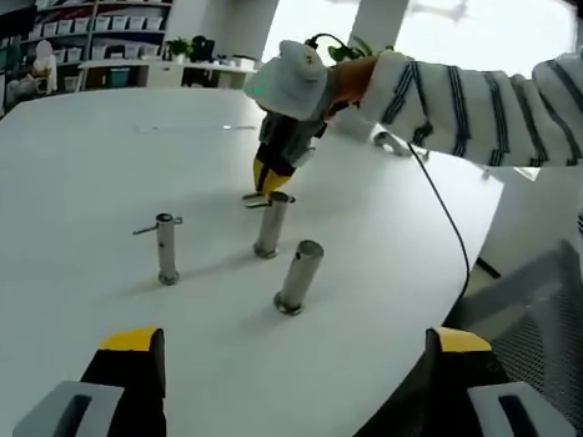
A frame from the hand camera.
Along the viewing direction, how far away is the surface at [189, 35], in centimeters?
Approx. 389.1 cm.
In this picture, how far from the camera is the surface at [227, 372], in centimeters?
Approx. 15.5 cm.
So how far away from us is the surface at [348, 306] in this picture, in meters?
Approx. 0.235 m.
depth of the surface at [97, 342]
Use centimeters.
Approx. 13.5 cm.
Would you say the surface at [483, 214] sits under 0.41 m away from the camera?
No.
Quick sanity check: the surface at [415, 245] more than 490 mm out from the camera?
No.
